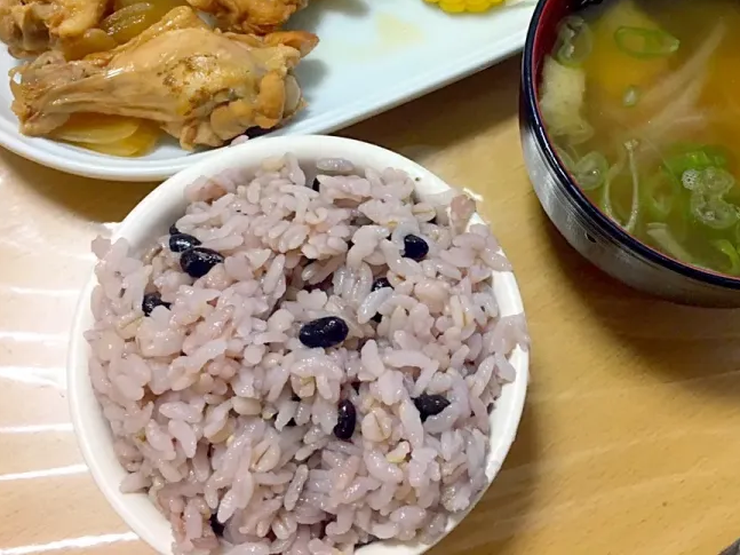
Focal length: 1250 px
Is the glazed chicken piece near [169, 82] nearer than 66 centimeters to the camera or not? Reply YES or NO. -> YES
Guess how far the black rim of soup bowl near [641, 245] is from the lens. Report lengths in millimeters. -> roughly 303 millimeters
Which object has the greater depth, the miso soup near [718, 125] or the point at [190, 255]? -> the miso soup near [718, 125]
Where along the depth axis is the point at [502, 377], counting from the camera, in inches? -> roughly 12.0 inches
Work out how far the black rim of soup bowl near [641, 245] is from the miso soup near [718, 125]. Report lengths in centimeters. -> roughly 6.8 centimeters
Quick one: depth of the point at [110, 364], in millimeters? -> roughly 294 millimeters
